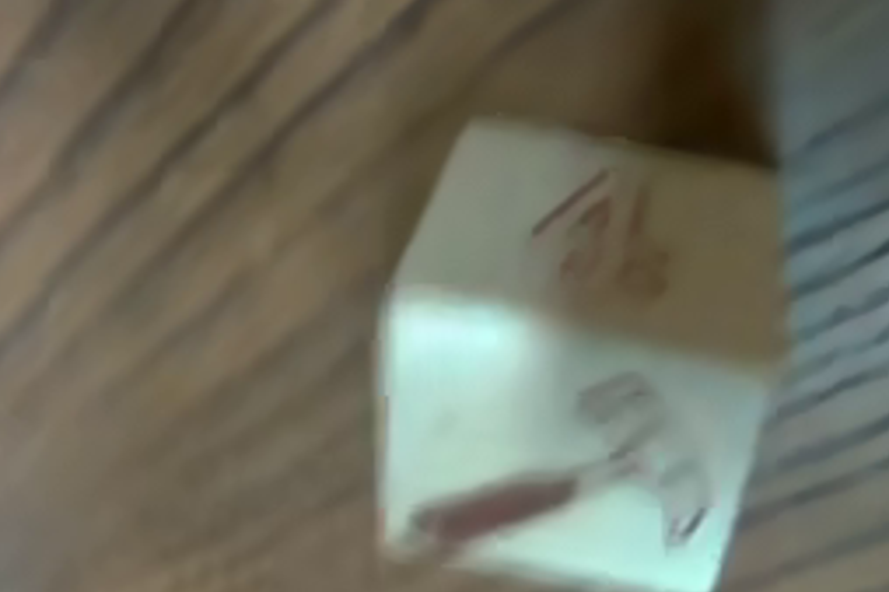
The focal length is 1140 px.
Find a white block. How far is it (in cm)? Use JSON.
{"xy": [582, 352], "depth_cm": 8.8}
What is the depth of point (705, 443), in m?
0.091
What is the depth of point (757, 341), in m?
0.090
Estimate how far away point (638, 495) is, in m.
0.095
